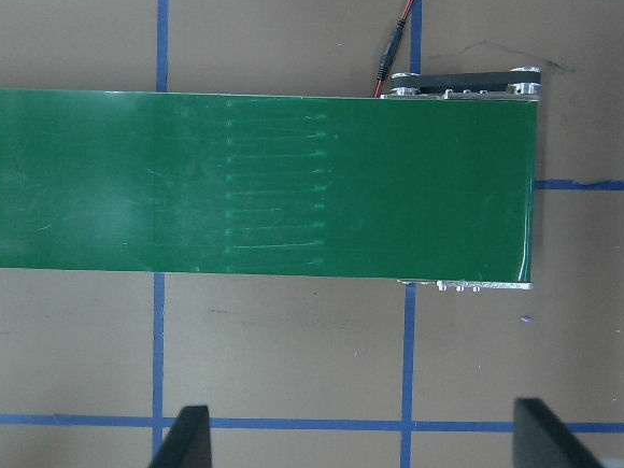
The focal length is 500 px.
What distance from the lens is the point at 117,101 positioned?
1.360ft

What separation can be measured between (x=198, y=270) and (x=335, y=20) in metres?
0.27

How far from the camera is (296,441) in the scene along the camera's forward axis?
0.49 metres

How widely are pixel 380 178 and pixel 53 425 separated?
0.40 meters

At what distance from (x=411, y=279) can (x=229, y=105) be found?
21.0 centimetres

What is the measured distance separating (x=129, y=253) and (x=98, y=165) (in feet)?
0.26

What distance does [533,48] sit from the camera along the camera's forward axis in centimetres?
46.8

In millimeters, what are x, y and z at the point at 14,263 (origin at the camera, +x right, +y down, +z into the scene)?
(-250, 24, 424)

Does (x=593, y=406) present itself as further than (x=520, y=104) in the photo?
Yes

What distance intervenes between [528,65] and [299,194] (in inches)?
10.18

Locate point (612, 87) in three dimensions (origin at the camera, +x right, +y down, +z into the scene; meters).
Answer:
(0.289, -0.141, 0.468)

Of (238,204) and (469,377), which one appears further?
(469,377)

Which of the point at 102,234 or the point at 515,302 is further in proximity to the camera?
the point at 515,302

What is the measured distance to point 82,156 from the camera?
418 millimetres

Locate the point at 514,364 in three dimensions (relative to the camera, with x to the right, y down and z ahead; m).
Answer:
(0.198, 0.127, 0.484)

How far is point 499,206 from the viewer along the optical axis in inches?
16.21

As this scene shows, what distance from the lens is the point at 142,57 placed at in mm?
476

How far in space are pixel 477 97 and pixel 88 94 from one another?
32.4cm

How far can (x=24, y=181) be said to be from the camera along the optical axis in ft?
1.38

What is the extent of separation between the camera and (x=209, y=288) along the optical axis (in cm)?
48.6

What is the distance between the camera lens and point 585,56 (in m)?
0.47
